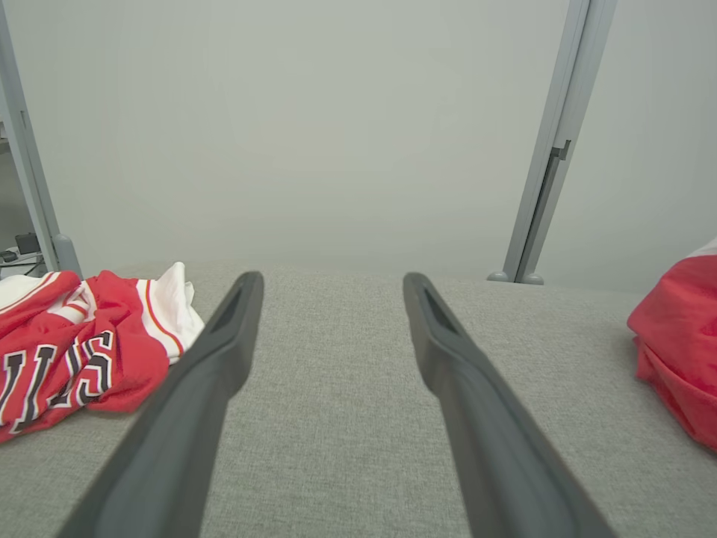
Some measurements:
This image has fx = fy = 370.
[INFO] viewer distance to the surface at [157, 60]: 60.3 cm
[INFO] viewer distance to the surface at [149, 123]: 65.2 cm
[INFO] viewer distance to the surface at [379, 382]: 27.6 cm
